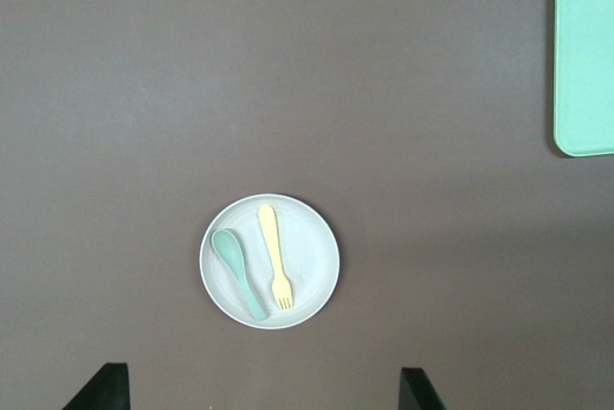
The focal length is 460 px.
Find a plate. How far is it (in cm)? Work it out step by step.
Position in the image: (308, 241)
Endpoints: (200, 261), (338, 261)
Size in the image = 338 − 200 = 138 px
Physical size ≈ 20.0 cm
Depth = focal length × physical size / size in the image = 460 × 20.0 / 138 = 66.7 cm
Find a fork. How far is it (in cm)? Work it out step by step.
Position in the image: (282, 288)
Endpoints: (264, 205), (285, 308)
Size in the image = √((285 − 264)² + (308 − 205)²) = 105 px
Physical size ≈ 15.6 cm
Depth = focal length × physical size / size in the image = 460 × 15.6 / 105 = 68.3 cm
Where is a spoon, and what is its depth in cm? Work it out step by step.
Position in the image: (224, 241)
Endpoints: (217, 230), (268, 317)
Size in the image = √((268 − 217)² + (317 − 230)²) = 101 px
Physical size ≈ 14.9 cm
Depth = focal length × physical size / size in the image = 460 × 14.9 / 101 = 67.9 cm
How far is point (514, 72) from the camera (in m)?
0.619
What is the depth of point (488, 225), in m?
0.657
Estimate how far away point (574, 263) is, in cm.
66.3
